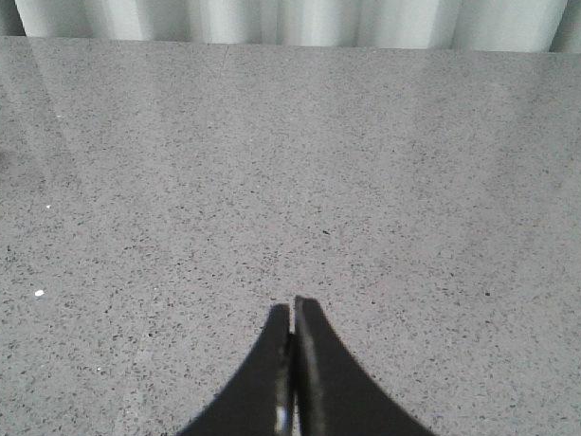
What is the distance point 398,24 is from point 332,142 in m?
0.267

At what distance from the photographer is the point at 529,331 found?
0.315 meters

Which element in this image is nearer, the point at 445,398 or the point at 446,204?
the point at 445,398

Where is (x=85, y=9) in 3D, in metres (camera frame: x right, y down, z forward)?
(-0.282, -0.287, 0.642)

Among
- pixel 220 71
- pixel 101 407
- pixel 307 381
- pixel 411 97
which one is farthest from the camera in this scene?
pixel 220 71

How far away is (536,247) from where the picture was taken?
1.215ft

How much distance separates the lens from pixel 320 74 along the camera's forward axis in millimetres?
575

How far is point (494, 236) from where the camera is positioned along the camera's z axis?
1.239ft

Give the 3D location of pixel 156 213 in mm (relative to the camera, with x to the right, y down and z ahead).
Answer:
(-111, -4, 386)

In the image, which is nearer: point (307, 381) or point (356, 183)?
point (307, 381)

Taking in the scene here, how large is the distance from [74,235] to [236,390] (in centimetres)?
33.1

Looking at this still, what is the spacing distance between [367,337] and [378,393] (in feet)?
0.789

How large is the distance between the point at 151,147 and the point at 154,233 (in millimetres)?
120

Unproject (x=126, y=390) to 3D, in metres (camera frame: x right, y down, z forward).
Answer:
(-0.096, 0.101, 0.277)

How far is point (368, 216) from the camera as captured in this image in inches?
15.38

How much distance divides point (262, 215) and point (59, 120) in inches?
10.08

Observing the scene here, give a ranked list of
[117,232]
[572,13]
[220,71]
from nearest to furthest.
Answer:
[117,232] < [220,71] < [572,13]

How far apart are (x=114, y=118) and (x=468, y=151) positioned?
1.195ft

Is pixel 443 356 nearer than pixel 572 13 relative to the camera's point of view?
Yes

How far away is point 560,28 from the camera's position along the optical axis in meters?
0.649

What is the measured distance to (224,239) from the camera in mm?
367

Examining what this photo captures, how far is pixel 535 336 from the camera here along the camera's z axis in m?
0.312

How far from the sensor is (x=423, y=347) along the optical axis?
0.303m
